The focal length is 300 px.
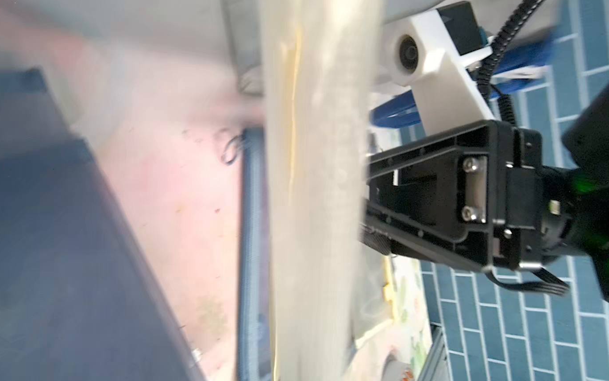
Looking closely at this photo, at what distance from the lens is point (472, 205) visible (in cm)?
14.5

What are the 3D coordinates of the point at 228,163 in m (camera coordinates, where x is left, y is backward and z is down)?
(0.069, -0.267, -0.022)

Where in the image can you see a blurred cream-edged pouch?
(316,184)

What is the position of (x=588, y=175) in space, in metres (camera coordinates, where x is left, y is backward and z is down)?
(-0.155, -0.165, -0.008)

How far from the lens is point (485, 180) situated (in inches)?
5.67

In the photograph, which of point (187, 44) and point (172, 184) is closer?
point (172, 184)

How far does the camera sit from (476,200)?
14.5 centimetres

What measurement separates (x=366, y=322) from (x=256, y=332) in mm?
186

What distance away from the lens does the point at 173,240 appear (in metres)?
0.219

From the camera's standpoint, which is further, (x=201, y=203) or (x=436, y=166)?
(x=201, y=203)

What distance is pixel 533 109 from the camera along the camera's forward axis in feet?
1.871

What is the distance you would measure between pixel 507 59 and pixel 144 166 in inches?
11.13

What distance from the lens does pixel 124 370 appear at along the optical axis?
0.179 meters

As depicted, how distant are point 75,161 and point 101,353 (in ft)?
0.348

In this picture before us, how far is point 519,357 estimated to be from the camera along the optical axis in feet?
2.184

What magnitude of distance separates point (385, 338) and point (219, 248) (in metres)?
0.361

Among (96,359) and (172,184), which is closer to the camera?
(96,359)

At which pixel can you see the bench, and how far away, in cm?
(177, 194), 22.6 cm

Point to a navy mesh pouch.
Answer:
[22, 277]

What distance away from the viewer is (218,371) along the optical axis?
23.8cm
